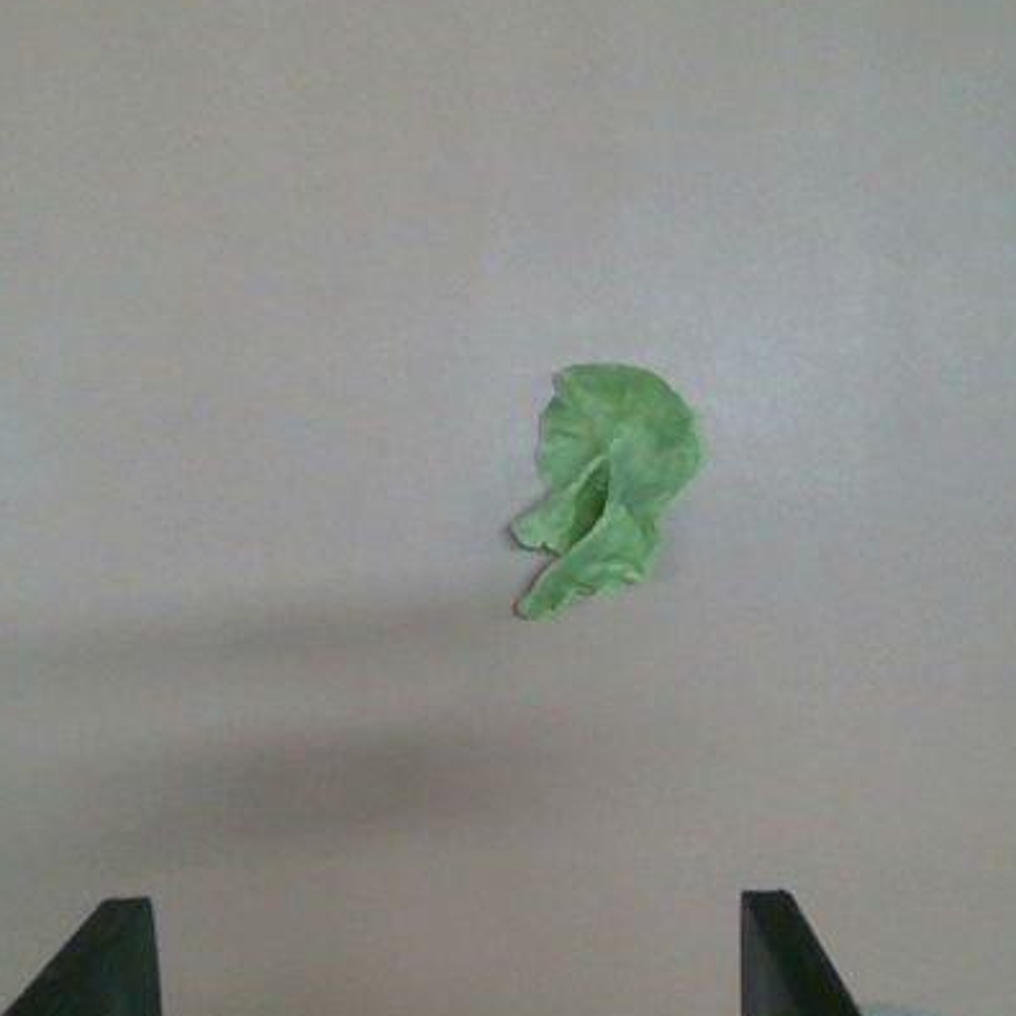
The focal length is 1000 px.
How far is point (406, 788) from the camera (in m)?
0.52
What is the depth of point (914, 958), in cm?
51.7
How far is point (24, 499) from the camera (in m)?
0.51
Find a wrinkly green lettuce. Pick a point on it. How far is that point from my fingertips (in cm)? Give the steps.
Where the fingertips would meet: pixel (451, 906), depth ≈ 16.4 cm
Wrinkly green lettuce: pixel (617, 432), depth ≈ 49.7 cm
Forward = object depth - fingertip depth = 49.7 - 16.4 = 33.3 cm
Right of the fingertips ≈ 6.1 cm
Down from the fingertips ≈ -11.6 cm
Straight-line distance = √(forward² + right² + down²) = √(33.3² + 6.1² + (-11.6)²) = 35.8 cm
